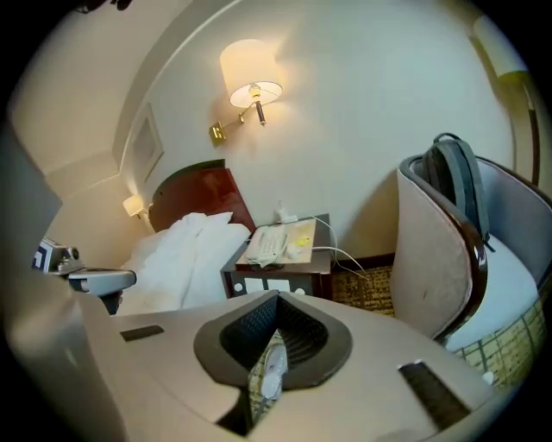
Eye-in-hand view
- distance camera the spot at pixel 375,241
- about 73.2 centimetres
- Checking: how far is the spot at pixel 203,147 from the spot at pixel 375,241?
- about 135.7 centimetres
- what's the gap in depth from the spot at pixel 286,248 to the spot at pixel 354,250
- about 29.7 centimetres
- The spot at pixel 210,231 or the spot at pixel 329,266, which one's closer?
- the spot at pixel 329,266
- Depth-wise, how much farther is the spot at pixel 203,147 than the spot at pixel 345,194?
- about 11.6 centimetres
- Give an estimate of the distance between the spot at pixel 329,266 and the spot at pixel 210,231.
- about 70.8 centimetres
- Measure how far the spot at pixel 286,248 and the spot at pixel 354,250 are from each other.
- about 58.6 centimetres
